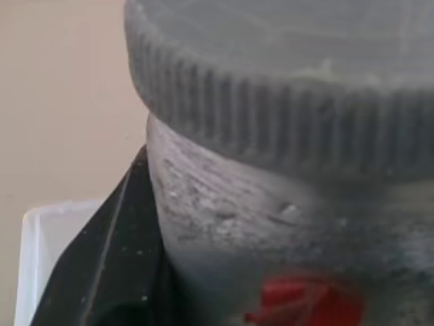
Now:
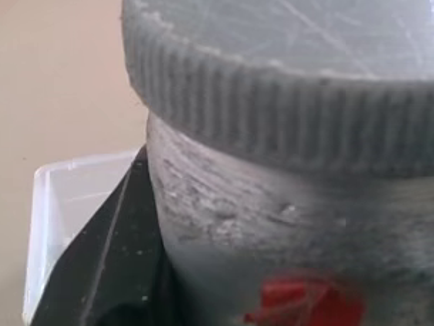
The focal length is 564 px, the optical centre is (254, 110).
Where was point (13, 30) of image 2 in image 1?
[0, 56]
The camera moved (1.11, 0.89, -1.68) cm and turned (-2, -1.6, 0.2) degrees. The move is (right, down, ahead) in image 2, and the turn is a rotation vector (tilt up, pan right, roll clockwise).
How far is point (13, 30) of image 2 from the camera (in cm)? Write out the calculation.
Same point in image 1: (0, 56)
Lens distortion: small
Without the rotation = (0, 56) rotated by (2, 1.6, -0.2) degrees = (18, 38)
Shift in y = 38 − 30 = 8 px, too small to triangulate
Depth ≈ 49.4 cm
